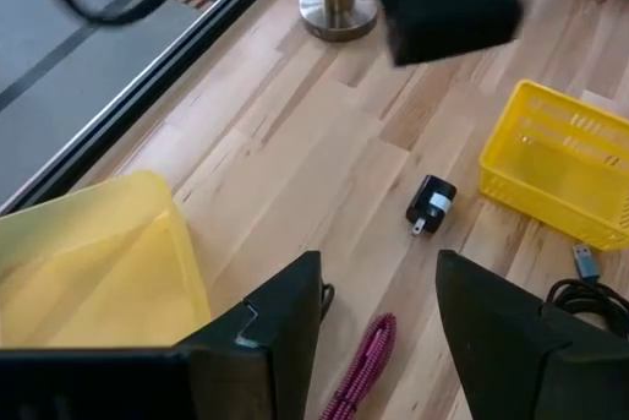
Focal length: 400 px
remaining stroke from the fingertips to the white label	24 cm
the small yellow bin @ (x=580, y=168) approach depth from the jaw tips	30 cm
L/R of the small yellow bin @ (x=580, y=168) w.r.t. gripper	right
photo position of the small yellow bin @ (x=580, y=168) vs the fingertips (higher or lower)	higher
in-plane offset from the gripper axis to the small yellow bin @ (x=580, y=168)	right: 23 cm; down: 5 cm
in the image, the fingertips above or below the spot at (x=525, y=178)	below
